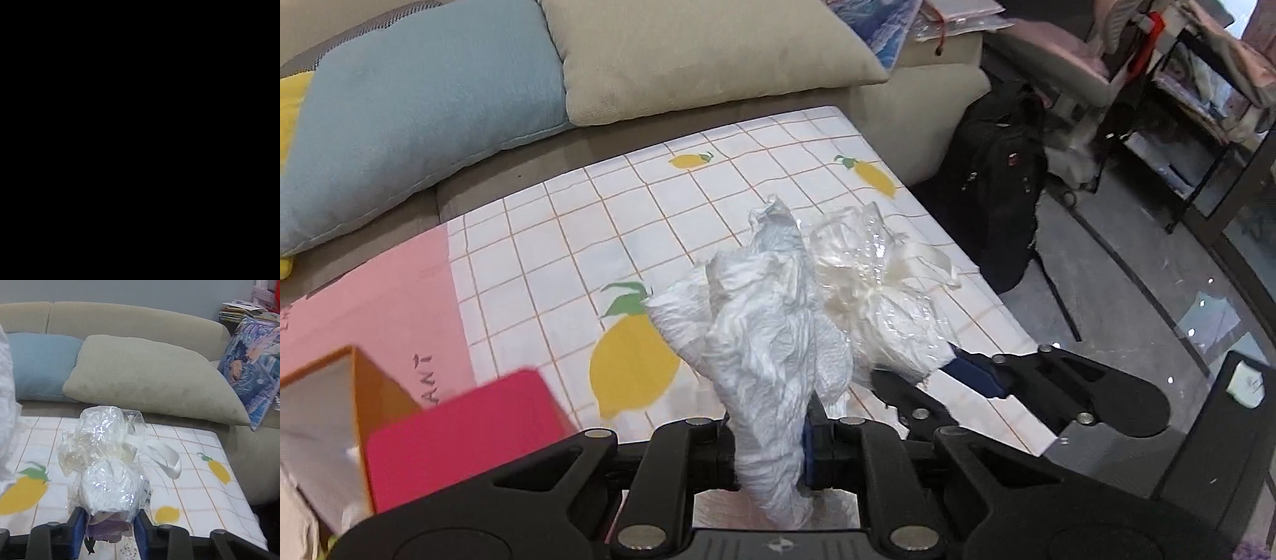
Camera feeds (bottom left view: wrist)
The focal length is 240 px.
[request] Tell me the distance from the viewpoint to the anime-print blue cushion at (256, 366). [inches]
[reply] About 26.7 in.
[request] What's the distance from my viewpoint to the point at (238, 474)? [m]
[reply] About 0.662 m.
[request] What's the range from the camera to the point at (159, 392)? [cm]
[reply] About 54.3 cm.
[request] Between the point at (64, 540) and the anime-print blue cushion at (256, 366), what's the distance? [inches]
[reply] About 29.0 in.
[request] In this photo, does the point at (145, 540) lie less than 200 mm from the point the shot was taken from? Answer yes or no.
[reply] Yes.
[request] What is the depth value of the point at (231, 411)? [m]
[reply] About 0.575 m.
